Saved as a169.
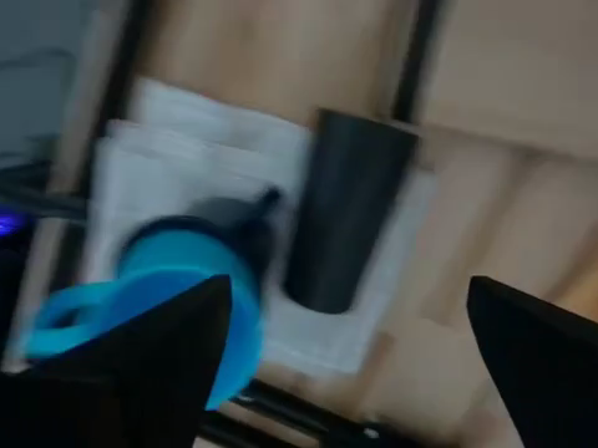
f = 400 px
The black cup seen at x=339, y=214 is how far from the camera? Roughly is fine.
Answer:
27 centimeters
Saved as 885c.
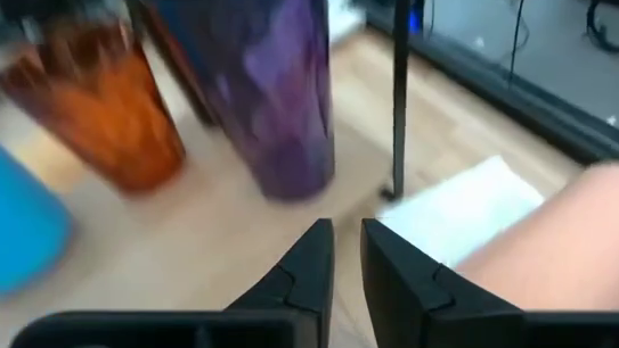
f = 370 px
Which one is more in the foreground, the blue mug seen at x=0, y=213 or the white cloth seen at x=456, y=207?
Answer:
The blue mug
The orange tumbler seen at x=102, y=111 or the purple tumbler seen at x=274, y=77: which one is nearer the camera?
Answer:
The purple tumbler
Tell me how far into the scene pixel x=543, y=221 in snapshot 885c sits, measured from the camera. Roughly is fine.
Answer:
20 centimeters
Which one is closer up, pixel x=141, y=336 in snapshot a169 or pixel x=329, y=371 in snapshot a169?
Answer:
Pixel x=141, y=336 in snapshot a169
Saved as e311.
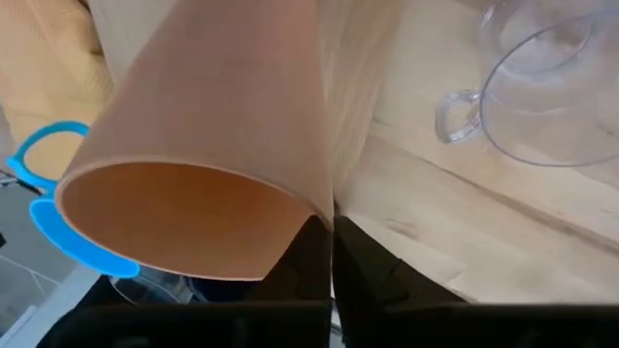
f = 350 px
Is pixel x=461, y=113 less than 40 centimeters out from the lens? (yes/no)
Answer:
Yes
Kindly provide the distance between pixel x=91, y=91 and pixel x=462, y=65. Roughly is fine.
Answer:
28 centimeters
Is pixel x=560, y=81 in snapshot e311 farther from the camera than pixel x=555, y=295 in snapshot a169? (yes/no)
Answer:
No
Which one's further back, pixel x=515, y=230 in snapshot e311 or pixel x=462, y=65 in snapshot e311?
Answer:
Pixel x=515, y=230 in snapshot e311
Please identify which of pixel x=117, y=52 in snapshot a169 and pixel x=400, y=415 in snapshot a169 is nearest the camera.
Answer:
Pixel x=117, y=52 in snapshot a169
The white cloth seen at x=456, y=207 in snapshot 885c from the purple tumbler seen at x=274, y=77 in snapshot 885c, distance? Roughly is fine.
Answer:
19 centimeters
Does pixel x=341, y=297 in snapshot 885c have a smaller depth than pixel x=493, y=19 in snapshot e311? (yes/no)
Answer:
No
